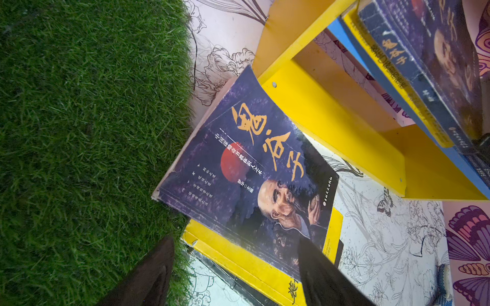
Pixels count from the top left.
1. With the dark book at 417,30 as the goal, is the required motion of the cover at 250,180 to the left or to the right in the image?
right
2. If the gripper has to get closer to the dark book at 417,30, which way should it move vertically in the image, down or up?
up
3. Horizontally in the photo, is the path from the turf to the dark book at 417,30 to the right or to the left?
right
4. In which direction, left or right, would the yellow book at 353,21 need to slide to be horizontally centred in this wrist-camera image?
left
